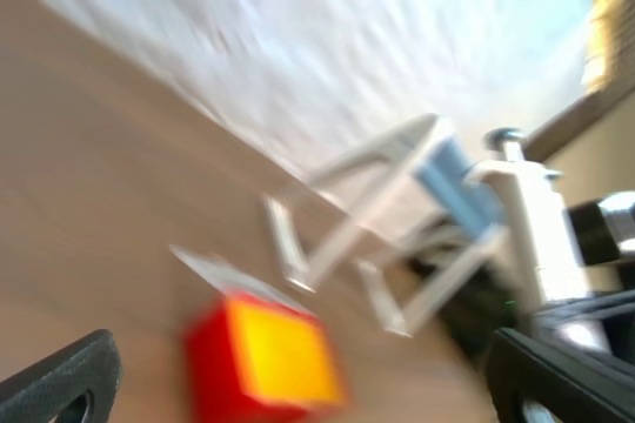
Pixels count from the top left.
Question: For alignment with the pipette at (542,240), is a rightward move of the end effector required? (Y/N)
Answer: Y.

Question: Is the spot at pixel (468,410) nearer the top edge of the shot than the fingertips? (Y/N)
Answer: N.

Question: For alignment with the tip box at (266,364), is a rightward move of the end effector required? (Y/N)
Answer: N.

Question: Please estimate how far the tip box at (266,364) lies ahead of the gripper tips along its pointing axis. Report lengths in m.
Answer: Along where the gripper points, the separation between its tips and the tip box at (266,364) is 0.127 metres.

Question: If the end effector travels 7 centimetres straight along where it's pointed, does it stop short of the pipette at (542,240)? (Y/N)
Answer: Y.

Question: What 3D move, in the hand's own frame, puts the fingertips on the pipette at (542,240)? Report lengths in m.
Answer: Measured from the fingertips in the end effector's frame, the pipette at (542,240) lies 0.157 metres to the right, 0.055 metres down and 0.158 metres forward.

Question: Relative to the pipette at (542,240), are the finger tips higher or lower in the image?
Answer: In the image, the finger tips appear lower than the pipette at (542,240).

